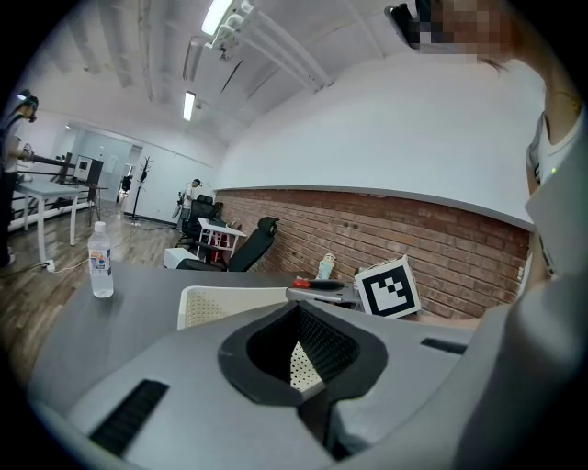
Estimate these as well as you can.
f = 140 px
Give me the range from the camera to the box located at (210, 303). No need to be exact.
about 0.27 metres
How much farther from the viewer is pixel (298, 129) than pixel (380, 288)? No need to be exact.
about 1.21 metres
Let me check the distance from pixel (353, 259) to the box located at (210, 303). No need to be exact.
about 0.83 metres
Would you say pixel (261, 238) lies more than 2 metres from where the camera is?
no
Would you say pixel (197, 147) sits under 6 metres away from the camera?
yes
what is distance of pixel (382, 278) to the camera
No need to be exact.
about 0.14 metres
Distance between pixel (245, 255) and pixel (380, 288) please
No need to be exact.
about 1.18 metres
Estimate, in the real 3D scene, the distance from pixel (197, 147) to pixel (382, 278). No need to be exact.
about 5.21 metres
